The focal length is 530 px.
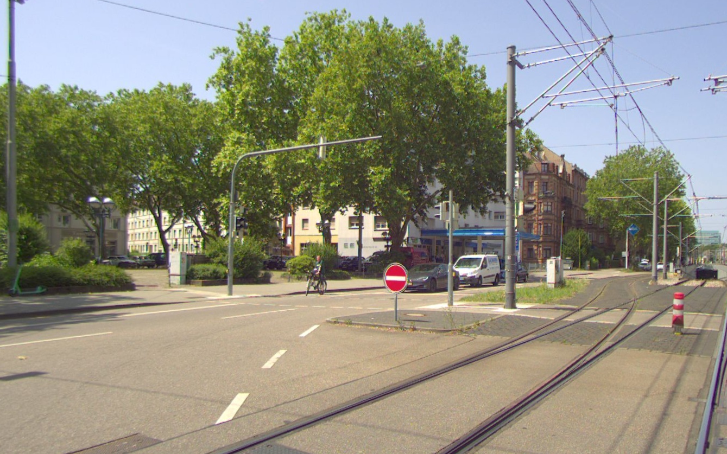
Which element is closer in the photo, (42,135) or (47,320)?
(47,320)

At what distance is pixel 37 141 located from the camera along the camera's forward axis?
156ft

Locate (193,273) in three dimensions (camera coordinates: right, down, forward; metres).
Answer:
(-8.20, 2.19, 26.26)

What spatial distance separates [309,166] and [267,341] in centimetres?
3317

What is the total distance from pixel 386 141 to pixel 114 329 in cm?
2940

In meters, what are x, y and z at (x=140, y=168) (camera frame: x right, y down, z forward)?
(-25.56, -6.35, 63.44)

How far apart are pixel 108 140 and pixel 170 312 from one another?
43171 mm

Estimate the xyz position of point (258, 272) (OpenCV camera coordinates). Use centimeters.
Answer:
(-569, 238, 2926)

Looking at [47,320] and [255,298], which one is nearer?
[47,320]

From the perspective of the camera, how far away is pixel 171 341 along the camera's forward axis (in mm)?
9054

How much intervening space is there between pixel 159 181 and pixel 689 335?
50805 millimetres

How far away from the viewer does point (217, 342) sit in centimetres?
895

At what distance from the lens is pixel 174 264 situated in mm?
26551

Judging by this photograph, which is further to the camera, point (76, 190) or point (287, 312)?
point (76, 190)

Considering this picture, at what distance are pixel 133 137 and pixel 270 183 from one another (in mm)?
18747

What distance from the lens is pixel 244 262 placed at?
94.3 feet

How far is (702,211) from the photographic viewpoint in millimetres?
47231

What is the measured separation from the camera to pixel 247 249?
29117mm

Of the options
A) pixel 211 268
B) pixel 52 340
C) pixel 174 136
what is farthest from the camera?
pixel 174 136

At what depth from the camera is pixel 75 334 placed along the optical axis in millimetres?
10116

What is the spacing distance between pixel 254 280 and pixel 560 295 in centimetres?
1508

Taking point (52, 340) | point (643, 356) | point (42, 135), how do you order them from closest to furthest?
point (643, 356) → point (52, 340) → point (42, 135)

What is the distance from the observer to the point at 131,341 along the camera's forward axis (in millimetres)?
9098
